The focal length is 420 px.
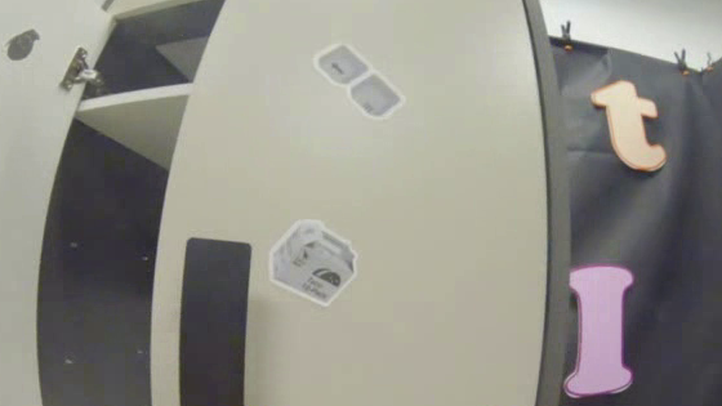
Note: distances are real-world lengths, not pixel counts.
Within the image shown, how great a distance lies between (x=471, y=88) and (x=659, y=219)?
725mm

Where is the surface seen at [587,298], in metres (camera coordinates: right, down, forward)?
(0.446, 0.200, 0.705)

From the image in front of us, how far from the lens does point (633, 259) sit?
0.720 metres

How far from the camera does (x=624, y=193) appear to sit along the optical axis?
780 millimetres

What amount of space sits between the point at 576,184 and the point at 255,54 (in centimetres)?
73.8

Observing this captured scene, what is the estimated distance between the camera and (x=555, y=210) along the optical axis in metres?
0.276

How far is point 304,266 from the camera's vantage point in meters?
0.259

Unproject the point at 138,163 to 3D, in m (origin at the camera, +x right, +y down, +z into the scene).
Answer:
(-0.331, -0.078, 0.555)

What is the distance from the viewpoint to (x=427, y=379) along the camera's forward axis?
0.240 meters

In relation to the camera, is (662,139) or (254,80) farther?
(662,139)

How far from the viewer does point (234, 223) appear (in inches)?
10.40

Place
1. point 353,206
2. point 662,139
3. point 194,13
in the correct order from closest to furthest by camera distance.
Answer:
point 353,206, point 194,13, point 662,139

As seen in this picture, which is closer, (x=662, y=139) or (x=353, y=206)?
(x=353, y=206)

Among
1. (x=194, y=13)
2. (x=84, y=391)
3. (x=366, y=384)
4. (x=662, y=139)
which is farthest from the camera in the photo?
(x=662, y=139)

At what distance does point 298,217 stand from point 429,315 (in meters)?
0.112

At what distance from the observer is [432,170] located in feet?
0.924

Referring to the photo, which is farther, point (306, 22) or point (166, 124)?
point (166, 124)

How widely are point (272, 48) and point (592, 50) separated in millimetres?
1037

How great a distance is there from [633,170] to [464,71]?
2.381ft

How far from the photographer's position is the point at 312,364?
9.49 inches

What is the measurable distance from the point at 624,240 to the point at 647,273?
0.097 m

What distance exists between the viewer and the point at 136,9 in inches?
16.79

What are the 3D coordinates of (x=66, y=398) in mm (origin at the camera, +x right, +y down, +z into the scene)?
(-355, 242, 341)
